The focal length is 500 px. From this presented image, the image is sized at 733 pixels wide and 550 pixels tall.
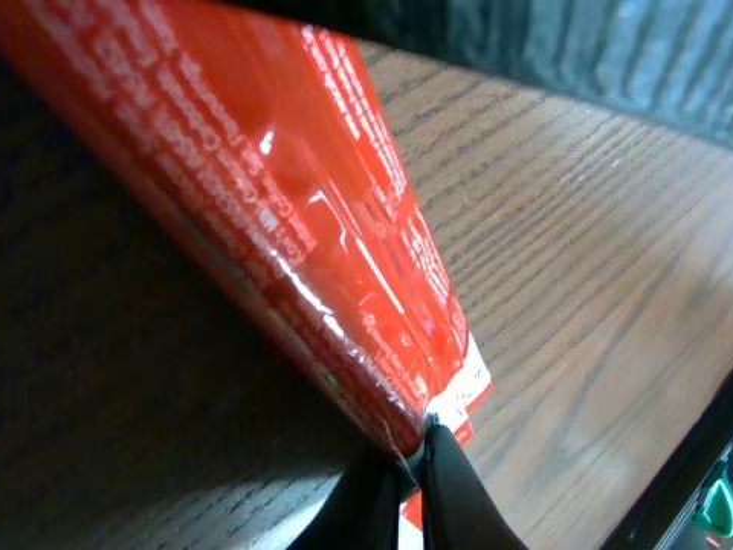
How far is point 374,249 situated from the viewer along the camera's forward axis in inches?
2.67

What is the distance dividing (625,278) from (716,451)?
250 mm

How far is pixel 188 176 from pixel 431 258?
0.132ft

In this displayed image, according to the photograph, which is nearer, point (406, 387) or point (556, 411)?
point (406, 387)

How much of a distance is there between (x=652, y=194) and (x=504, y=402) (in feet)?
0.223

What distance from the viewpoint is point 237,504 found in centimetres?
7.8

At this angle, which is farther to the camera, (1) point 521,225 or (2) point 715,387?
(2) point 715,387

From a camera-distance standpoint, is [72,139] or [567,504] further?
[567,504]

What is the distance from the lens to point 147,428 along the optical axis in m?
0.063

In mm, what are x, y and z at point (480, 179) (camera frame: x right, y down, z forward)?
(19, -16, 82)

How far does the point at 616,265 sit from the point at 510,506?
0.082 metres

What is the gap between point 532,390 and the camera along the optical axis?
128 mm

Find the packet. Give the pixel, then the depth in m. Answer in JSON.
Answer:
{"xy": [306, 229], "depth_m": 0.059}

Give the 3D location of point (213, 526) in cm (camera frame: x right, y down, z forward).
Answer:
(-2.3, 3.8, 7.7)

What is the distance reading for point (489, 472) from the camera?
13.2 centimetres

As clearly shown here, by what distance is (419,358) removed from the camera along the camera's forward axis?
0.081 metres

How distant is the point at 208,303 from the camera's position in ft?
0.202

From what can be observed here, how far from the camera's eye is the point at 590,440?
0.177m
